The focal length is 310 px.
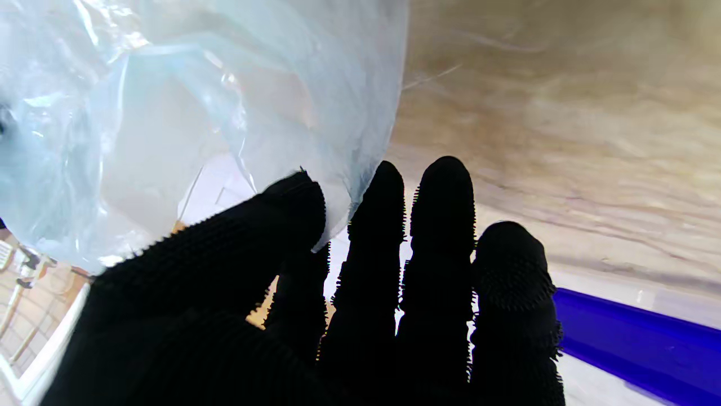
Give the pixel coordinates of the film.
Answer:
(225, 113)

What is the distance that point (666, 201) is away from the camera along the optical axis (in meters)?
0.085

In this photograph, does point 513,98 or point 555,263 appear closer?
point 513,98

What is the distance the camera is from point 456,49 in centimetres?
7.1

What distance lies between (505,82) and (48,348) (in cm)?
67.1

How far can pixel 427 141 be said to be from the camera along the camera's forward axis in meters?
0.122

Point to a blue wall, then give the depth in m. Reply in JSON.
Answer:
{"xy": [631, 338], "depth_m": 0.130}

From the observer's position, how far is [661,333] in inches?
4.80

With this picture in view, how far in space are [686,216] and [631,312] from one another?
0.068 meters

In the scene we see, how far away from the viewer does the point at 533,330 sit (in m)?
0.087

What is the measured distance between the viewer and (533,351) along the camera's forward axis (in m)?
0.087

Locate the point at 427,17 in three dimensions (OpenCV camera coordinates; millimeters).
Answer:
(16, -42, 66)

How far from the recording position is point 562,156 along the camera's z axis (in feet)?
0.293

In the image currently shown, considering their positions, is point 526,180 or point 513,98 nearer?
point 513,98

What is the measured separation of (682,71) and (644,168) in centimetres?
3.4

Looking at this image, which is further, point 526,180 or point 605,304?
point 605,304

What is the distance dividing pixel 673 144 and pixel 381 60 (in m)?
0.071

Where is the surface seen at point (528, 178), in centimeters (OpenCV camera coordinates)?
(6.3, -1.3, 11.1)

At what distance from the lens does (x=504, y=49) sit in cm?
6.5
